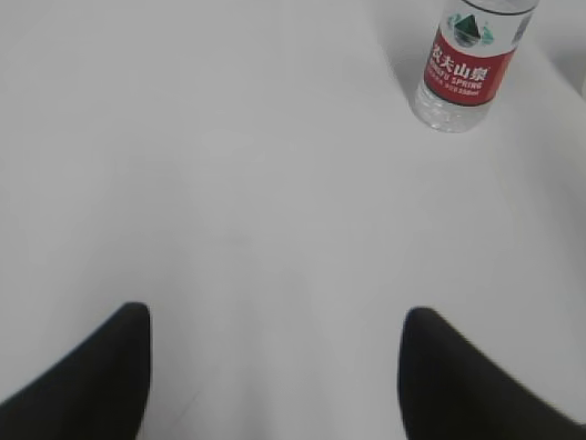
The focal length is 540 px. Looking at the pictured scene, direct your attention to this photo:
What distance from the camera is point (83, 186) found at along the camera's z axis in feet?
1.339

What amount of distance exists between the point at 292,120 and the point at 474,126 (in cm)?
15.3

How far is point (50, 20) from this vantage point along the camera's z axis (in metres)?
0.531

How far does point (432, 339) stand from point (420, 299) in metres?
0.270

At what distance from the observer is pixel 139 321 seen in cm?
10.6

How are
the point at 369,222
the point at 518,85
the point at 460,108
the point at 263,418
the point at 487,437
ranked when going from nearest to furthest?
the point at 487,437, the point at 263,418, the point at 369,222, the point at 460,108, the point at 518,85

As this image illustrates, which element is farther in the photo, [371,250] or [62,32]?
[62,32]

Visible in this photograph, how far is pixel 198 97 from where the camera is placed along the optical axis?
47.5 centimetres

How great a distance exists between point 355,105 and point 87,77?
0.244 meters

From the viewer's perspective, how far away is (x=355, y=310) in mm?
359

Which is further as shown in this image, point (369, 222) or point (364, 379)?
point (369, 222)

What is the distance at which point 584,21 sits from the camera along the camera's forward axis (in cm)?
57.1

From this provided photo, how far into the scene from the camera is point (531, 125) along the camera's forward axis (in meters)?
0.474

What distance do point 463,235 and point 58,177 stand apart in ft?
1.001

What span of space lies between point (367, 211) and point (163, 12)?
31.4cm

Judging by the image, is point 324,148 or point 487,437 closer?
point 487,437

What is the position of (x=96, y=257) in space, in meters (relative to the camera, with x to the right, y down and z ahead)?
(-0.135, 0.025, 0.373)

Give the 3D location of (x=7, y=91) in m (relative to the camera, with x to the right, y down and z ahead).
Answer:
(-0.250, -0.112, 0.466)

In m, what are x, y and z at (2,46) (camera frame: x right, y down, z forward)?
(-0.276, -0.165, 0.504)

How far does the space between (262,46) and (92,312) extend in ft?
0.999

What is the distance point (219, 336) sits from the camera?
34.4cm

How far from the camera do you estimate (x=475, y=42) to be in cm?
39.4

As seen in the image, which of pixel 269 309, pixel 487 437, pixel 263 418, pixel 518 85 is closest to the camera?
pixel 487 437
